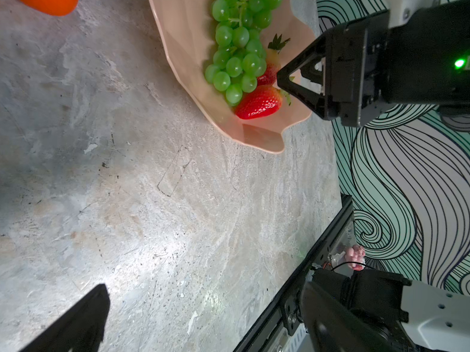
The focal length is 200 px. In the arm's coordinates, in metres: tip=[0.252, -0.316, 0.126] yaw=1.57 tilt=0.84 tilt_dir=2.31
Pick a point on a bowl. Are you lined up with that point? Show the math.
Bowl: pixel (181, 9)
Where the gripper would land if lowered vertically: (125, 240)
Gap right in the picture ≈ 0.044 m
Gap up in the picture ≈ 0.217 m
Picture right, in the arm's axes = (cos(yaw), sin(yaw)) = (cos(1.57), sin(1.57)) = (0.001, 1.000)
Picture up, in the arm's axes = (-sin(yaw), cos(yaw)) = (-1.000, 0.001)
Move = gap right × picture right + gap up × picture up = 0.044 × (0.001, 1.000) + 0.217 × (-1.000, 0.001) = (-0.217, 0.044) m
Target = tip + move = (0.252, -0.316) + (-0.217, 0.044) = (0.035, -0.272) m
Length of the move = √((-0.217)² + 0.044²) = 0.221 m
Lined up (within 0.02 m)? 0.221 ≥ 0.02, so no
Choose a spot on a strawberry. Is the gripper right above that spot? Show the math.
Strawberry: pixel (261, 102)
Where the gripper would land if lowered vertically: (125, 240)
Gap right in the picture ≈ 0.128 m
Gap up in the picture ≈ 0.136 m
Picture right, in the arm's axes = (cos(yaw), sin(yaw)) = (cos(1.57), sin(1.57)) = (0.001, 1.000)
Picture up, in the arm's axes = (-sin(yaw), cos(yaw)) = (-1.000, 0.001)
Move = gap right × picture right + gap up × picture up = 0.128 × (0.001, 1.000) + 0.136 × (-1.000, 0.001) = (-0.136, 0.128) m
Target = tip + move = (0.252, -0.316) + (-0.136, 0.128) = (0.116, -0.188) m
Length of the move = √((-0.136)² + 0.128²) = 0.187 m
Lined up (within 0.02 m)? 0.187 ≥ 0.02, so no
